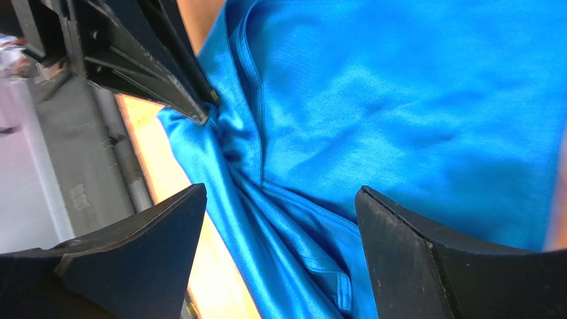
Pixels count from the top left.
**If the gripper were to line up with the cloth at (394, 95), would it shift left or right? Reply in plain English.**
From the hand's current position, the cloth at (394, 95) is to the right.

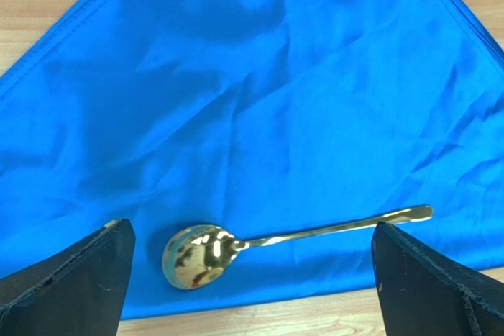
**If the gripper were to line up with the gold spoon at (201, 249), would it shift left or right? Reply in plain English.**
From the hand's current position, the gold spoon at (201, 249) is to the left.

